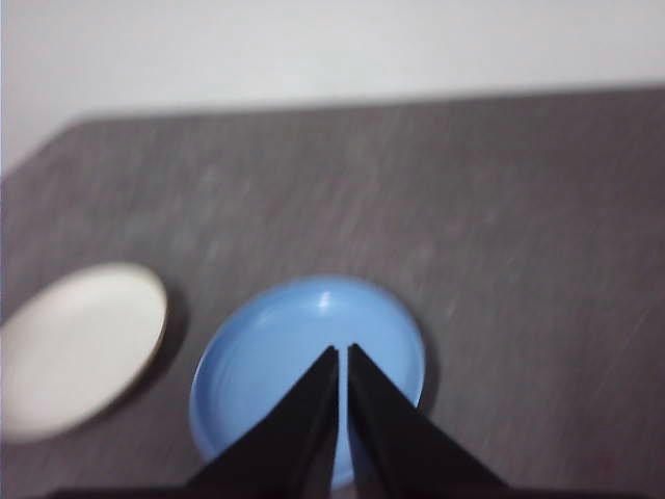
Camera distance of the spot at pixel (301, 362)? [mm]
423 millimetres.
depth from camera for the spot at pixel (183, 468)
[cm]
38.2 centimetres.
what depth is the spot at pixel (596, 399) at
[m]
0.353 metres.
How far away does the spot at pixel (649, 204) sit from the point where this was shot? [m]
0.475 metres.
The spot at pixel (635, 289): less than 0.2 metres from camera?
No.
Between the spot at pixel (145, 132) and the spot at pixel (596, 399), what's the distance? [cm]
77.8 centimetres.
